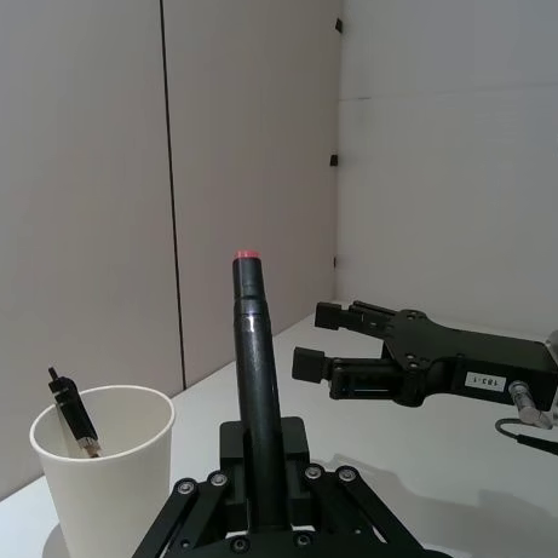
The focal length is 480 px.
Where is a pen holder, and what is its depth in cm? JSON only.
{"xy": [109, 498], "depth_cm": 27.4}
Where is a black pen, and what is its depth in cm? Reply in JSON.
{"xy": [63, 386], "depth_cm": 31.7}
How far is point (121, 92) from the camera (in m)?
0.435
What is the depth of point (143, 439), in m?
0.340
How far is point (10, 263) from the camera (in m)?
0.373
